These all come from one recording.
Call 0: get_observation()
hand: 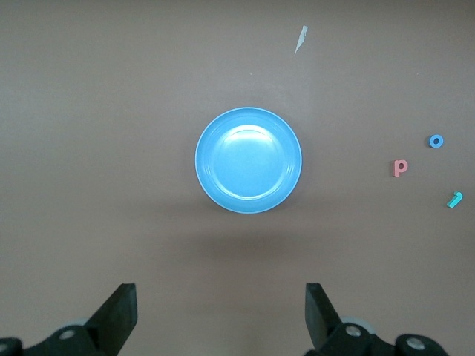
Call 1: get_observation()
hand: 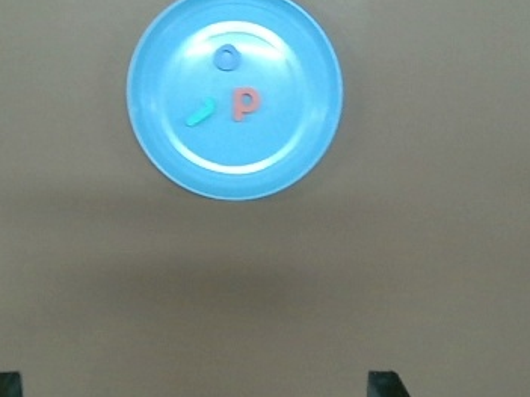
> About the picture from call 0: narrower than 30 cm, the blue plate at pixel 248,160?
Yes
